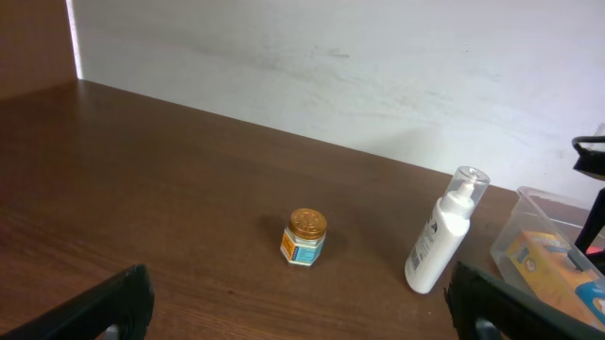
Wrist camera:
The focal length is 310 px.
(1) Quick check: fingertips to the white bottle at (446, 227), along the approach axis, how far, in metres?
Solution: 0.159 metres
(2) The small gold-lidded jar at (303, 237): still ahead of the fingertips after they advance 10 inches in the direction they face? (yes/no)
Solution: No
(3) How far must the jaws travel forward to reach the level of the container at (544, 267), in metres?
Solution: 0.161 metres
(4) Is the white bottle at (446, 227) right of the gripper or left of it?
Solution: Right
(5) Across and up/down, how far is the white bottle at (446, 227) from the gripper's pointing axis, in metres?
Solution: 0.132 metres right, 0.098 metres down
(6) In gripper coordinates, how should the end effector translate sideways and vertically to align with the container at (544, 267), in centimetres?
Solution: 24.3 centimetres right, 15.0 centimetres down
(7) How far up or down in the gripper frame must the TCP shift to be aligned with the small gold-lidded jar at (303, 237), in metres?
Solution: 0.120 metres down
